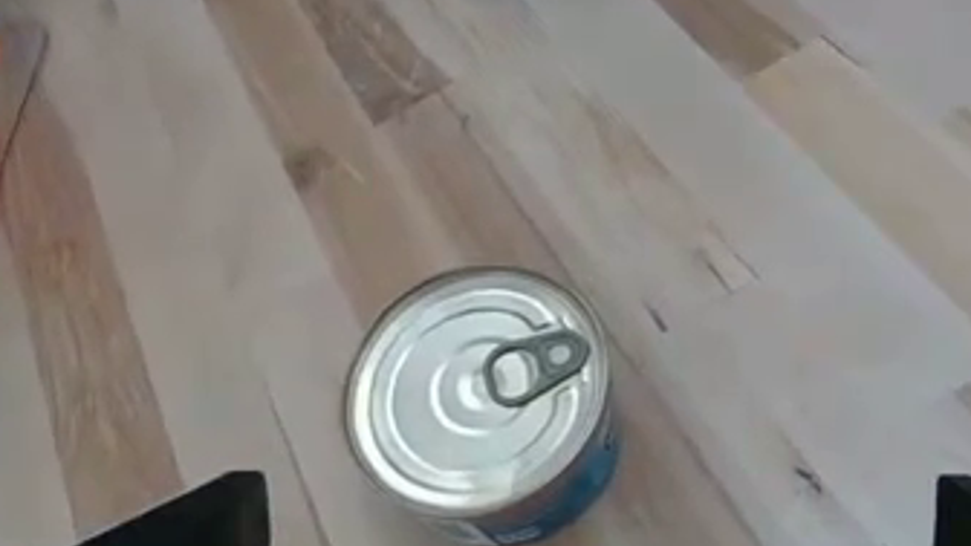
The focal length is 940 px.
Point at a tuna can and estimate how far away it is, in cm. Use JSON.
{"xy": [475, 391], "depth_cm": 29.3}
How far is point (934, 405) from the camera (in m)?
0.29
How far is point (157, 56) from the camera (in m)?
0.49
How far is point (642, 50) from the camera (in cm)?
39.5
